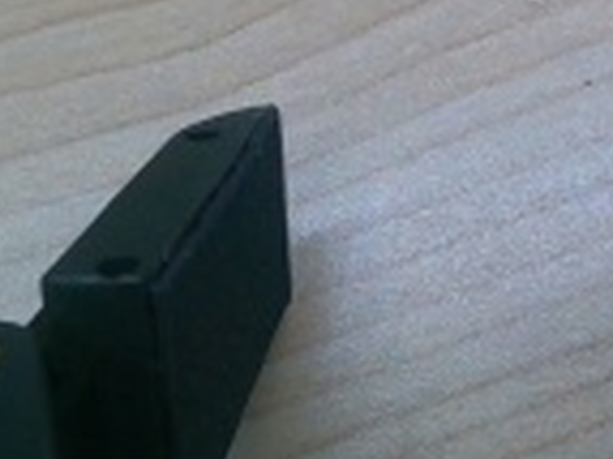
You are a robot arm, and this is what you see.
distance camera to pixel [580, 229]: 111 millimeters
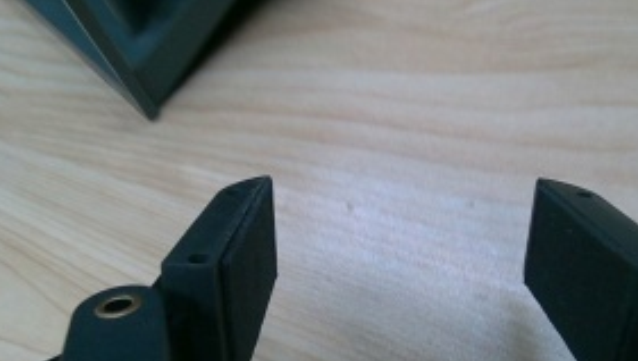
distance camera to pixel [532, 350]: 108 millimeters
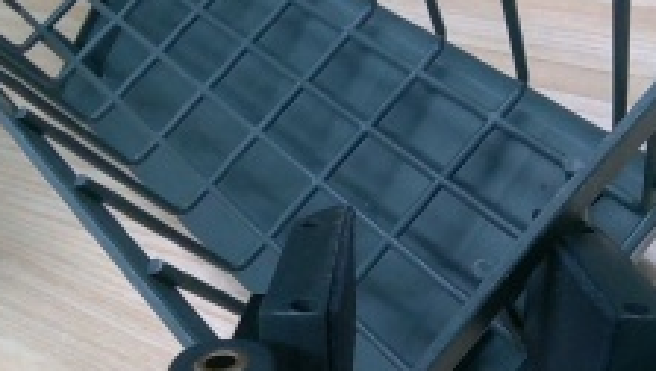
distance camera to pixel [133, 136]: 253 millimeters
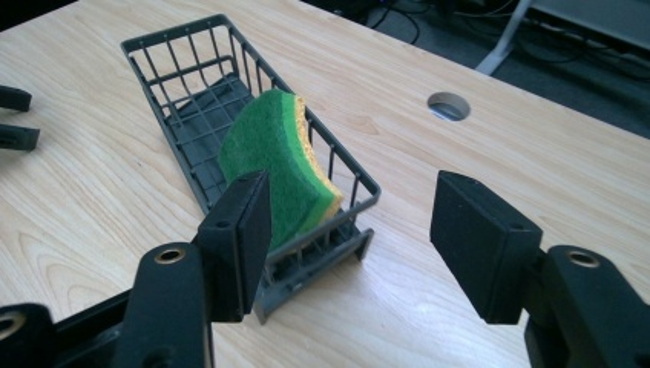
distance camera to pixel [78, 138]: 344 millimeters
